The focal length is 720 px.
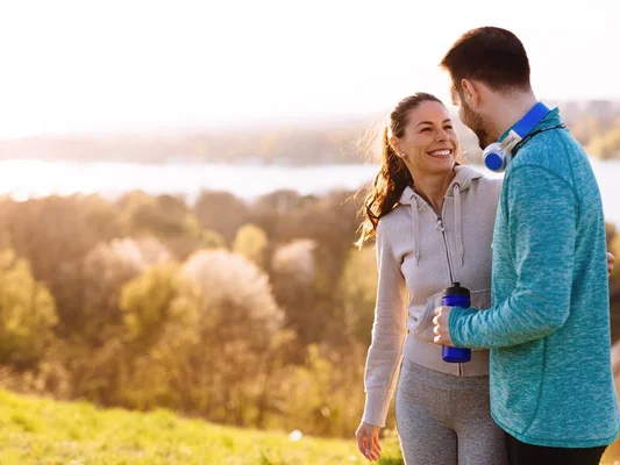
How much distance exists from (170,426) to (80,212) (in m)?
19.7

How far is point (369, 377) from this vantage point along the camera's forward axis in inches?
95.1

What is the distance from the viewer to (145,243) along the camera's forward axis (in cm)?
2517

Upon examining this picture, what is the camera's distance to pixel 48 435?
17.9 ft

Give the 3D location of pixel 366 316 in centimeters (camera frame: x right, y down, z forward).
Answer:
(173, 255, 2174)

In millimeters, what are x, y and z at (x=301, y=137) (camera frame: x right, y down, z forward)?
(-292, -3408, 25851)

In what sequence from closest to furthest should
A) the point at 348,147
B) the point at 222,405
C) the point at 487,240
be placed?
1. the point at 487,240
2. the point at 348,147
3. the point at 222,405

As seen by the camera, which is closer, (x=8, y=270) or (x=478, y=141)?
(x=478, y=141)

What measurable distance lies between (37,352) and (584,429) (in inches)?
771

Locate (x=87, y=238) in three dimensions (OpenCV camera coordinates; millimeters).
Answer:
(-7401, 213, 24070)

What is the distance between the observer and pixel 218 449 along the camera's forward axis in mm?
5284

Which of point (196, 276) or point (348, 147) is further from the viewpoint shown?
point (196, 276)

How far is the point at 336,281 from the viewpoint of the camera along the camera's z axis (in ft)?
81.1

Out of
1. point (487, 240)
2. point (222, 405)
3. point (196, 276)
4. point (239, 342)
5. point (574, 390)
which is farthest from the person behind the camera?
point (196, 276)

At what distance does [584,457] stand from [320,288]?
23233mm

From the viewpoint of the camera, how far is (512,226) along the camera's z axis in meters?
1.57

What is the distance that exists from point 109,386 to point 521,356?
17006mm

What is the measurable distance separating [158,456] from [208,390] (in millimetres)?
10410

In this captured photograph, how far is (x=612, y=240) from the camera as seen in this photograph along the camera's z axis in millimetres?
21317

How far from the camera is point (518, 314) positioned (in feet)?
5.04

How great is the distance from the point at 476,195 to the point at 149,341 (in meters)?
18.5

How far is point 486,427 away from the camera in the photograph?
6.58 feet

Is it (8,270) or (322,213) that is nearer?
(8,270)
